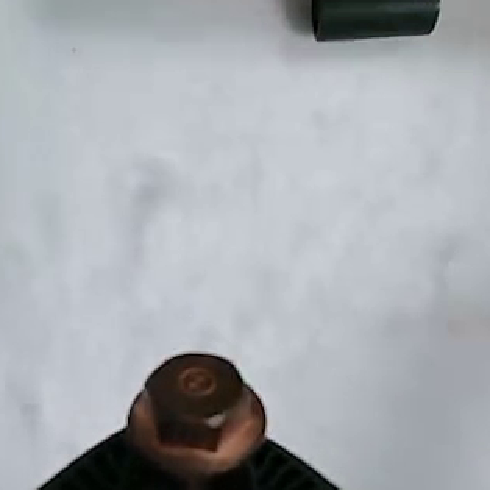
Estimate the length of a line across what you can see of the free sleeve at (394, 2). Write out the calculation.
Physical span: about 3.9 cm
Edge pixels: (310, 6), (440, 0)
Span in the image = sqrt((440 - 310)^2 + (6 - 0)^2) = 130 px
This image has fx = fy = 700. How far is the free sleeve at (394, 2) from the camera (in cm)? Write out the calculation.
Distance = focal length * physical span / span in the image = 700 * 3.9 / 130 = 21.0 cm
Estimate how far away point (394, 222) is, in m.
0.24
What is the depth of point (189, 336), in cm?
24.5
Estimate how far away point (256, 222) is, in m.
0.24
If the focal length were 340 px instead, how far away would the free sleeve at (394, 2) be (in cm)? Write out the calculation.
Distance = focal length * physical span / span in the image = 340 * 3.9 / 130 = 10.2 cm
